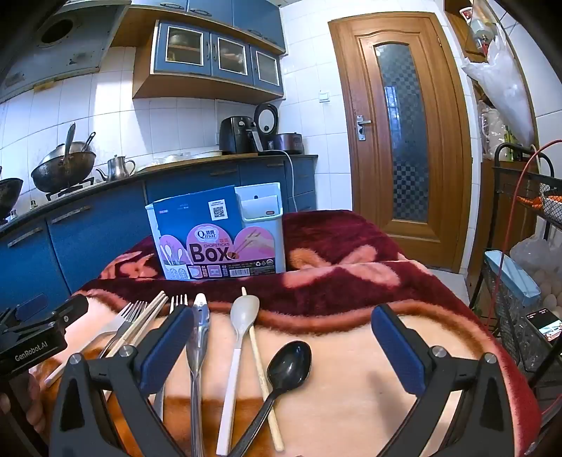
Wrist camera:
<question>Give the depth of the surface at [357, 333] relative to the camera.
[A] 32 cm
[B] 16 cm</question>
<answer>B</answer>
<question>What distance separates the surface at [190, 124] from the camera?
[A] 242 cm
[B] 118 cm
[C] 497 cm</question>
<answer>B</answer>
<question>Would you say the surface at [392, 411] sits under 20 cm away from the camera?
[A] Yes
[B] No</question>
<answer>A</answer>
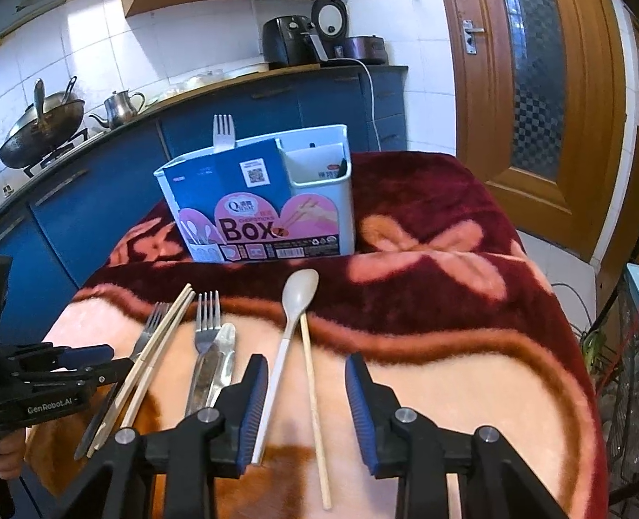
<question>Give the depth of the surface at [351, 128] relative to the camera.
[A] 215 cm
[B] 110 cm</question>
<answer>B</answer>
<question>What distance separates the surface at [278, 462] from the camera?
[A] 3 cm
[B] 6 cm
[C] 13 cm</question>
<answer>C</answer>
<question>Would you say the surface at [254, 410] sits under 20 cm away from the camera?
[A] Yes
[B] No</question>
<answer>A</answer>
